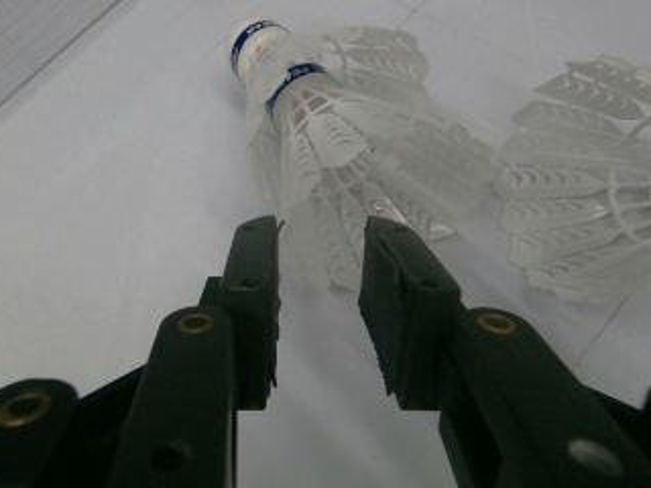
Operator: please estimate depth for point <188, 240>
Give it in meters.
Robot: Approximately 0.160 m
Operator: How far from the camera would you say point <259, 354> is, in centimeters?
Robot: Approximately 7.5 cm
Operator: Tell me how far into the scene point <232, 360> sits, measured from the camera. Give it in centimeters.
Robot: Approximately 6.4 cm
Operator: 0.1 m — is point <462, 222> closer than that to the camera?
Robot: No
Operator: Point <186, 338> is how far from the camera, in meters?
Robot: Approximately 0.067 m
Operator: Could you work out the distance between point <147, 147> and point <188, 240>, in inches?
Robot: Approximately 1.9 in
